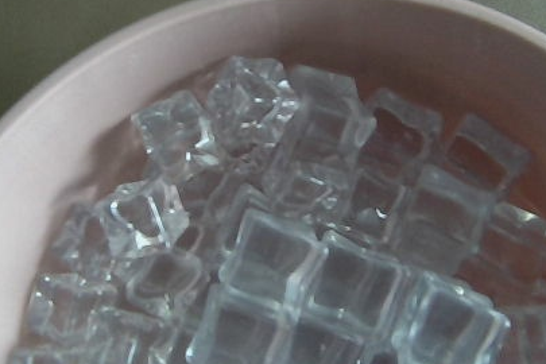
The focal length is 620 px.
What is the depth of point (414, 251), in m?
0.18
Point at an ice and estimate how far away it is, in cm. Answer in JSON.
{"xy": [450, 330], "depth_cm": 16.4}
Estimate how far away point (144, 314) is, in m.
0.18
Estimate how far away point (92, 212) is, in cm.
18.1
